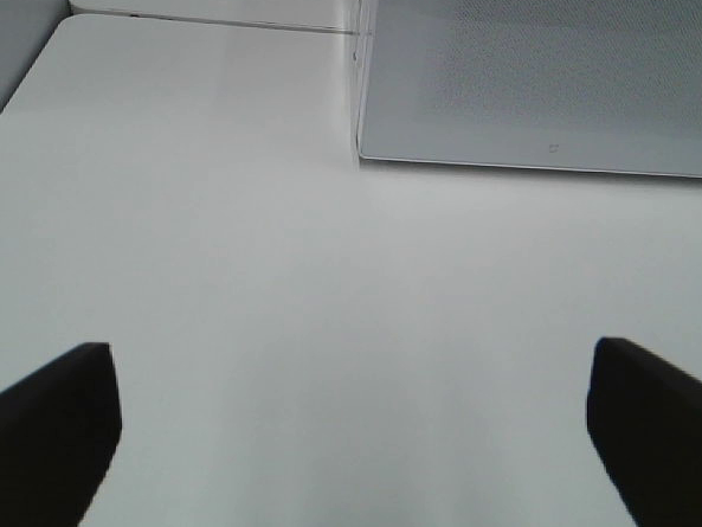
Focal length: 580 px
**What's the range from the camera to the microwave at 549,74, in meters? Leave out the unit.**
0.445

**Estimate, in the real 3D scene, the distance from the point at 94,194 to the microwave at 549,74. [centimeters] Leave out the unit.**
38.2

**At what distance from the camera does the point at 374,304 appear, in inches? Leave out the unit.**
17.3

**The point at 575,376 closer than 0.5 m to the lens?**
Yep.

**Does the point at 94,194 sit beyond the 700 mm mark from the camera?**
Nope.

